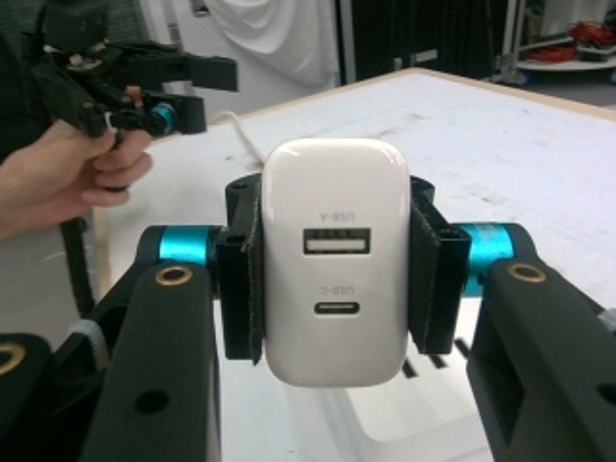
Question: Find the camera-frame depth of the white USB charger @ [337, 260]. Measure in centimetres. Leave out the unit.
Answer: 9.6

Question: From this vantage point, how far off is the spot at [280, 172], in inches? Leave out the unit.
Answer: 3.7

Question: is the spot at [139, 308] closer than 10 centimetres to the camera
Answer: yes

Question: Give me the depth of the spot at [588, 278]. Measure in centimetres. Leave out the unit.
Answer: 25.8

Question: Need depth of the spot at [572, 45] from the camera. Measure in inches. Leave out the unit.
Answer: 103.6

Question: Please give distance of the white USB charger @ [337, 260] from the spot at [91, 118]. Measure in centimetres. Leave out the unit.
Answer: 21.7

